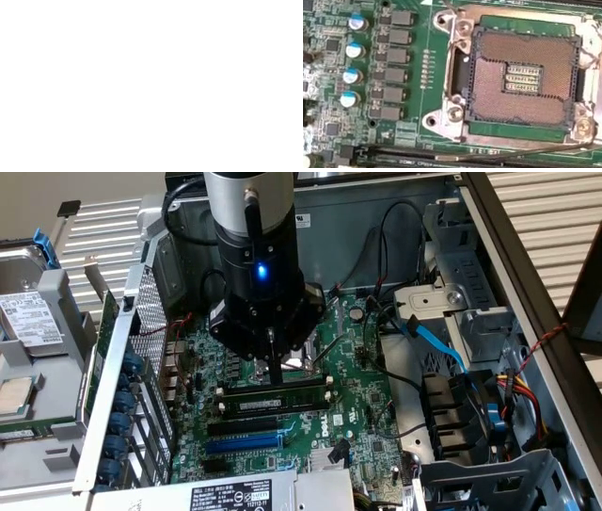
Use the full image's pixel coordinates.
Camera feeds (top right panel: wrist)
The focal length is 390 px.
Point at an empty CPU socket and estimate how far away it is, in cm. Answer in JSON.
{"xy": [519, 76], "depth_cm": 21.5}
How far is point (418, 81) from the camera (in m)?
0.215
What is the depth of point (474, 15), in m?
0.215
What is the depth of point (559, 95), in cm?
21.4
